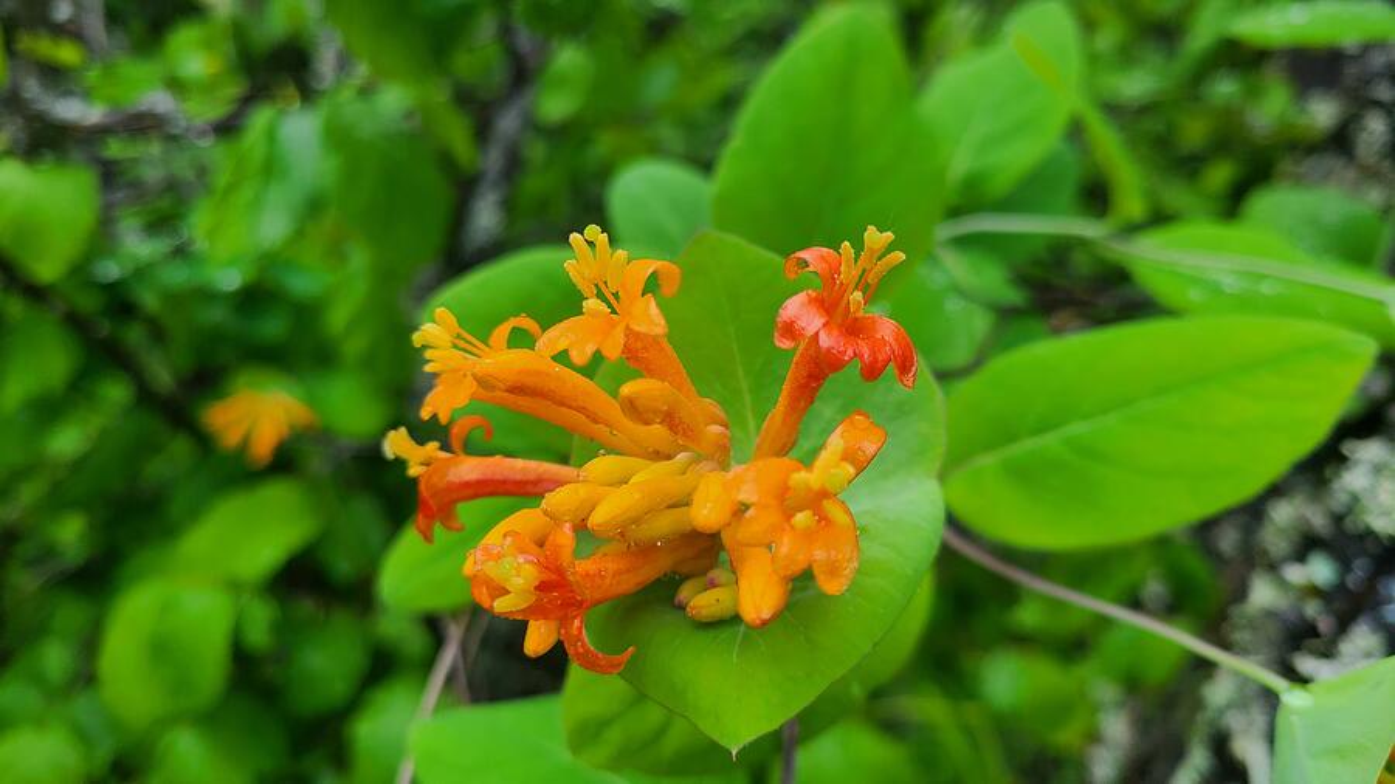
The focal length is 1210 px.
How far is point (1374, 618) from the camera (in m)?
0.201
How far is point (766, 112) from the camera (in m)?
0.192
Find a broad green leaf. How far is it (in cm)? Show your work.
Pixel: (876, 502)
Opposite edges: (760, 735), (778, 261)
Span in pixels = √((778 − 760)² + (735 − 261)²) = 474 px
True span ≈ 5.6 cm
Depth = focal length × true span ÷ span in pixels = 1210 × 5.6 ÷ 474 = 14.3 cm
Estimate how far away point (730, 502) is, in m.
0.126
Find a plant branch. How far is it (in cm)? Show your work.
Pixel: (1113, 611)
Opposite edges: (943, 539), (1293, 685)
Span in pixels = √((1293 − 943)² + (685 − 539)²) = 379 px
True span ≈ 5.3 cm
Depth = focal length × true span ÷ span in pixels = 1210 × 5.3 ÷ 379 = 16.9 cm
